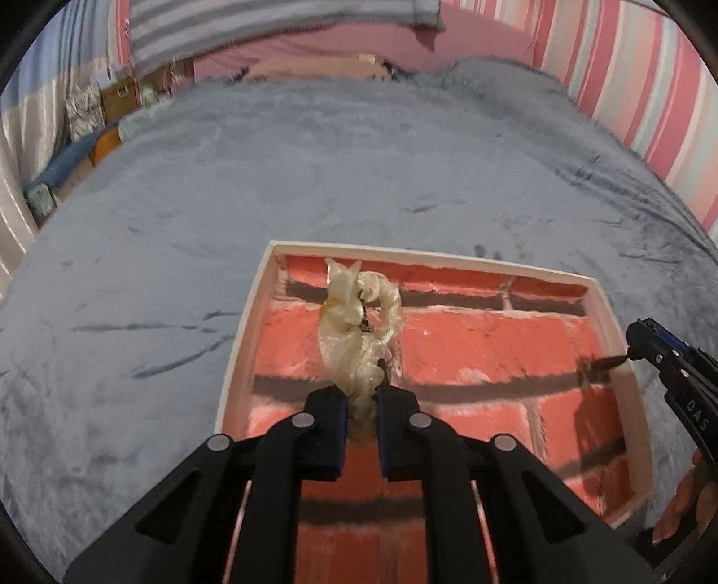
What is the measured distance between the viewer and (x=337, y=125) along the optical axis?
0.470 meters

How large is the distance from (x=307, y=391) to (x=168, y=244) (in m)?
0.219

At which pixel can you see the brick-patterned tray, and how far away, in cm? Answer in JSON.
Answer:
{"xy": [242, 342], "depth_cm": 15.3}

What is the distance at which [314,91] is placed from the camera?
68.8 cm

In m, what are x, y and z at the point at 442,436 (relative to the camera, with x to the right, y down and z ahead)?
(0.022, 0.039, 0.066)

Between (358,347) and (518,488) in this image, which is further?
(358,347)

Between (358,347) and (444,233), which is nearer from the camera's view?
(358,347)

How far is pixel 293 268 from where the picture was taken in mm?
219

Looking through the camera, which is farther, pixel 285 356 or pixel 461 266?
pixel 461 266

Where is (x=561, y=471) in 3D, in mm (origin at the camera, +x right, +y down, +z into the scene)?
(152, 134, 134)

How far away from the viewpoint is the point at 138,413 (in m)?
0.138

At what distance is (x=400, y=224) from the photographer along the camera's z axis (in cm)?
28.1

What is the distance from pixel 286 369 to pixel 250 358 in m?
0.026

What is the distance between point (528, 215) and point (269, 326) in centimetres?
36.9

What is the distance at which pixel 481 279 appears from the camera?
22.8 centimetres

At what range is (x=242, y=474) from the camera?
6.0cm

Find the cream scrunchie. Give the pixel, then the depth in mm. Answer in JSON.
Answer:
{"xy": [359, 333], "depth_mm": 122}

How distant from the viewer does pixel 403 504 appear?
127 mm

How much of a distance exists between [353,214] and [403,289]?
109 millimetres
